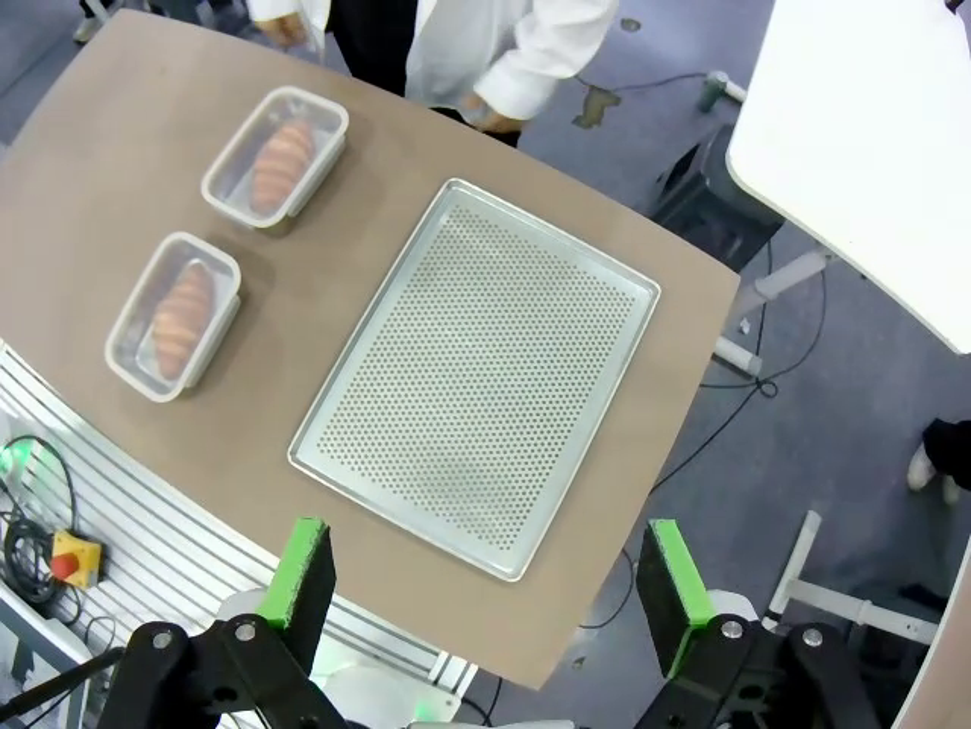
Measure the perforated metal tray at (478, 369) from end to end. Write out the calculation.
Real size ≈ 41.2 cm
Edge pixels: (398, 526), (557, 227)
Size in the image = √((557 − 398)² + (526 − 227)²) = 339 px
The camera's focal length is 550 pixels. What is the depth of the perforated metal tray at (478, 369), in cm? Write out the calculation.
Distance from the camera = focal length × real size ÷ size in the image = 550 × 41.2 ÷ 339 = 66.8 cm
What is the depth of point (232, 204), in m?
0.655
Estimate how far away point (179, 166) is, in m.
0.662
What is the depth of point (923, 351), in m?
1.699
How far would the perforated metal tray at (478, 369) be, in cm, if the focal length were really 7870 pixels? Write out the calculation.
Distance from the camera = focal length × real size ÷ size in the image = 7870 × 41.2 ÷ 339 = 956.5 cm
